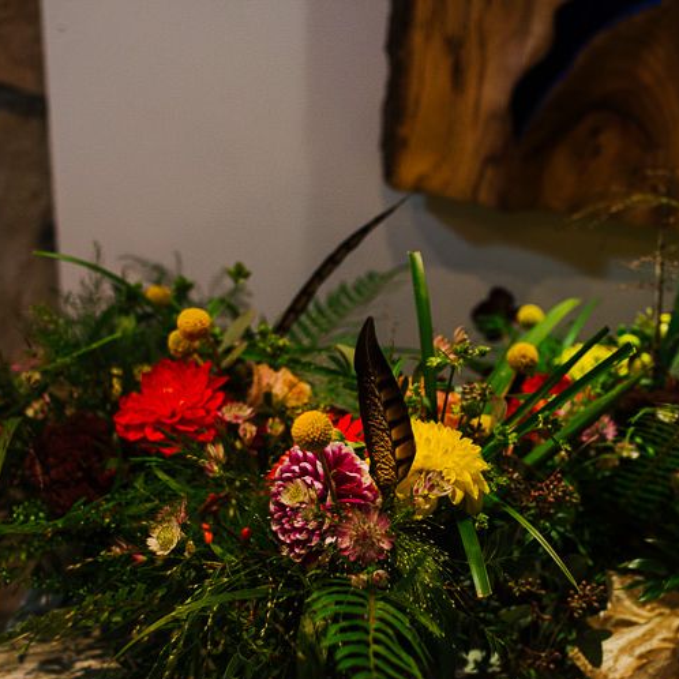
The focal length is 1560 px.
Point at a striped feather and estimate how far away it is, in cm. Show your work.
Position in the image: (382, 413)
Edges: (367, 318), (396, 486)
Apparent size = √((396 - 367)² + (486 - 318)²) = 170 px
Physical size ≈ 11.9 cm
Depth = focal length · physical size / apparent size = 1560 · 11.9 / 170 = 109.2 cm
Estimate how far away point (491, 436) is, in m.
1.188
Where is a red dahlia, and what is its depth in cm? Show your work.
Position in the image: (172, 406)
Edges: (119, 434), (224, 378)
Apparent size = √((224 - 119)² + (434 - 378)²) = 119 px
Physical size ≈ 9.2 cm
Depth = focal length · physical size / apparent size = 1560 · 9.2 / 119 = 120.6 cm
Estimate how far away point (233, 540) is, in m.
1.137
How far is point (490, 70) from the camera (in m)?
1.733
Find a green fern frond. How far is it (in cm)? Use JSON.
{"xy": [374, 652], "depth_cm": 107.9}
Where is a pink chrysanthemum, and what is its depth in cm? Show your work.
Position in the image: (315, 495)
Edges: (278, 537), (353, 454)
Apparent size = √((353 - 278)² + (537 - 454)²) = 112 px
Physical size ≈ 7.8 cm
Depth = focal length · physical size / apparent size = 1560 · 7.8 / 112 = 108.6 cm
